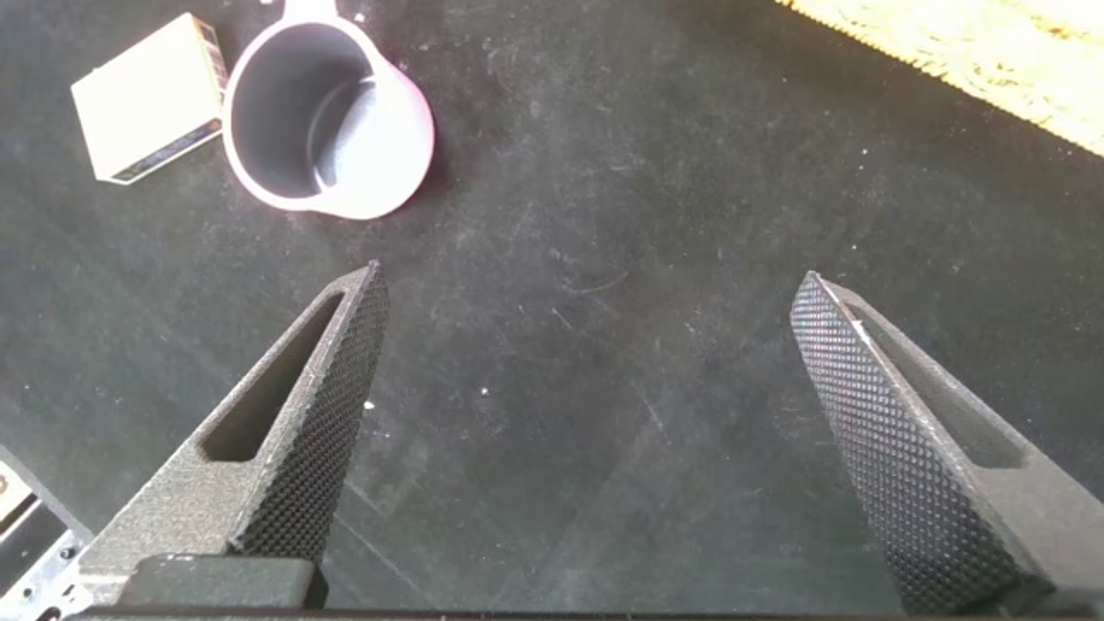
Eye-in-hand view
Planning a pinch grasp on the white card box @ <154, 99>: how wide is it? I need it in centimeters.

6.7 cm.

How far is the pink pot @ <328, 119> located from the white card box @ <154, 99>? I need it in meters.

0.108 m.

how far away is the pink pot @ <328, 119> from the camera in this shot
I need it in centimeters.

30.8 cm.

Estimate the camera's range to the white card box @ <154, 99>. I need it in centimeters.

32.0 cm.

